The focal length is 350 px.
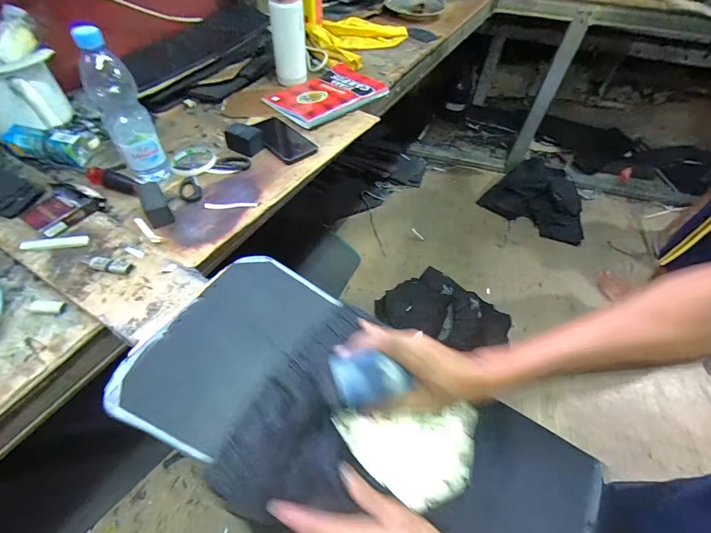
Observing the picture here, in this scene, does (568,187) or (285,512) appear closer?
(285,512)

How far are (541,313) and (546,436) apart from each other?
1.21 m

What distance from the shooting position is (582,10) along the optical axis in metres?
1.43

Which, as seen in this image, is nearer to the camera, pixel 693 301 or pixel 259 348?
pixel 693 301

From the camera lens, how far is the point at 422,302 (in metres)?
1.20

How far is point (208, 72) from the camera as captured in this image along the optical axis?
80.3cm

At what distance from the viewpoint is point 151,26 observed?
33.72 inches

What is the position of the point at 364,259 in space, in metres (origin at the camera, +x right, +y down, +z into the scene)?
(0.036, -0.027, 1.502)

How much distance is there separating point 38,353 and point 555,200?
190.5 cm

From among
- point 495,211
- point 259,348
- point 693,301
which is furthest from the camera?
point 495,211

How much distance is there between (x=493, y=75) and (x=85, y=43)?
6.620 ft

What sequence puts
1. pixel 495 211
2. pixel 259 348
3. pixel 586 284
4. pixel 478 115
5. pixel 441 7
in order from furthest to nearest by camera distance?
pixel 478 115 → pixel 495 211 → pixel 586 284 → pixel 441 7 → pixel 259 348

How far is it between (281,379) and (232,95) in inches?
27.27

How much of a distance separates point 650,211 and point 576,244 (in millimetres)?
508

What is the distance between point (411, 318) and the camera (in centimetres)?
119.0

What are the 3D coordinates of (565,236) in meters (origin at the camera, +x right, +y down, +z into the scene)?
(0.967, -0.139, 1.649)

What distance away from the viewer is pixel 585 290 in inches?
59.15

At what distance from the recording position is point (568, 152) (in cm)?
199.4

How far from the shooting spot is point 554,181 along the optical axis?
1.76 m

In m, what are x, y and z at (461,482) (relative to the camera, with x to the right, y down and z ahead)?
(0.105, 0.216, 0.351)

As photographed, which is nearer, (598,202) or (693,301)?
(693,301)

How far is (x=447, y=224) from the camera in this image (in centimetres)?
166.3

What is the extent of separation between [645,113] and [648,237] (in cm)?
76.8
